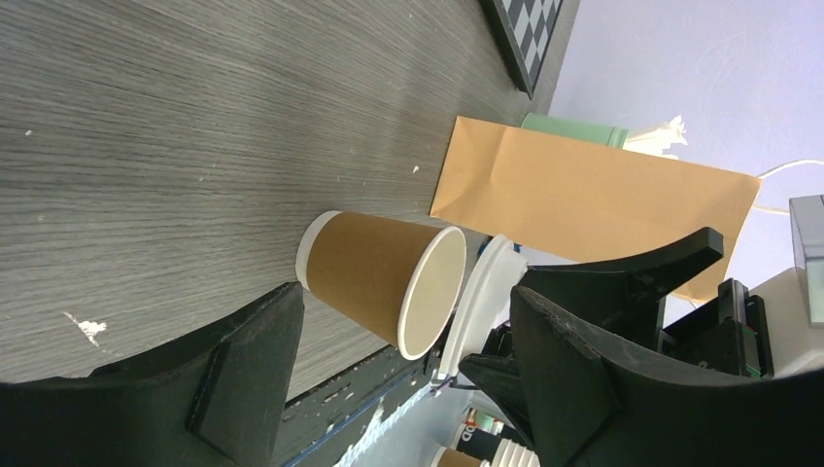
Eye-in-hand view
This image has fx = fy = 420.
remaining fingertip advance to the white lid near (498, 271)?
Approximately 50 millimetres
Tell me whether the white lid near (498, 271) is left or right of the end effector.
Right
